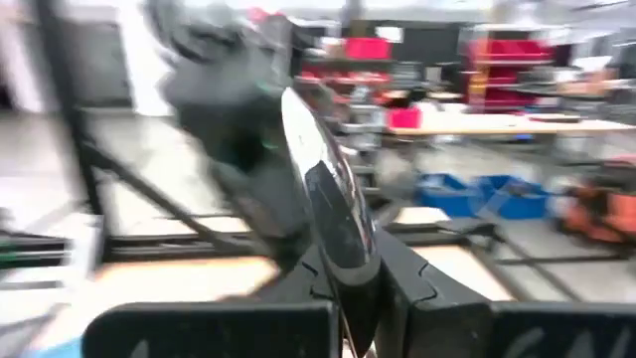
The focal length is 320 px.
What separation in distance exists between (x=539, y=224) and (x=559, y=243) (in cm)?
28.7

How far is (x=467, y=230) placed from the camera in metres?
0.68

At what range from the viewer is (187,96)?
18.2 cm

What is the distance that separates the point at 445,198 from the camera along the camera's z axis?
2.65 m

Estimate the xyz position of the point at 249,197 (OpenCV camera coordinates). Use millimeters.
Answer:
(-47, 11, 218)

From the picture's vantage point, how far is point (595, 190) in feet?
7.04

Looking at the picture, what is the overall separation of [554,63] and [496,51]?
717 millimetres

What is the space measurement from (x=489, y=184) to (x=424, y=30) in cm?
256.0

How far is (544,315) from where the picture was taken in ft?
0.11

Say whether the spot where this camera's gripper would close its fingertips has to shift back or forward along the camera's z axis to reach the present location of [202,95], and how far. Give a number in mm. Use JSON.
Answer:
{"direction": "forward", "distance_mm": 73}

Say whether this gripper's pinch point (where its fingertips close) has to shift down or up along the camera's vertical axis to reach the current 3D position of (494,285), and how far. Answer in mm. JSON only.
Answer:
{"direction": "down", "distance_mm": 166}

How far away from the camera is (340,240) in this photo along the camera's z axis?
0.236ft

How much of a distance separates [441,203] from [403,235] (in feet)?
6.98

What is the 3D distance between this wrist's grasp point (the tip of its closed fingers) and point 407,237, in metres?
0.61

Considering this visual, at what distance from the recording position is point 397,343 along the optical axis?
66 mm

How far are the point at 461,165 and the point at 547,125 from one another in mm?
1295

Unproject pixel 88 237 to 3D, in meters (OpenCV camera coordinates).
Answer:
(-0.413, 0.101, 0.570)

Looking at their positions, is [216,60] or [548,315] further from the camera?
[216,60]

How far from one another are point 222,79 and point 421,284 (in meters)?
0.17

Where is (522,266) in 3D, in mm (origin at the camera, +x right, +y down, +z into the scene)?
(1275, 536, 2000)

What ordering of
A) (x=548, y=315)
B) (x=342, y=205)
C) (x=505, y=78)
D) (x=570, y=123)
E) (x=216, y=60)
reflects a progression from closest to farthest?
(x=548, y=315) → (x=342, y=205) → (x=216, y=60) → (x=570, y=123) → (x=505, y=78)

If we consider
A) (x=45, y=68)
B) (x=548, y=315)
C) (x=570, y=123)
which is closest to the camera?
(x=548, y=315)

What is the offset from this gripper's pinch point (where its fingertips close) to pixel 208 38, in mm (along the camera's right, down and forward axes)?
(-83, -112, 100)

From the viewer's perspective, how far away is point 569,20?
4.17 metres

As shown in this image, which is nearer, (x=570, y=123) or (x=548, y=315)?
(x=548, y=315)

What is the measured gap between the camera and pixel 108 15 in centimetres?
455.7

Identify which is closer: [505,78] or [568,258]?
[568,258]
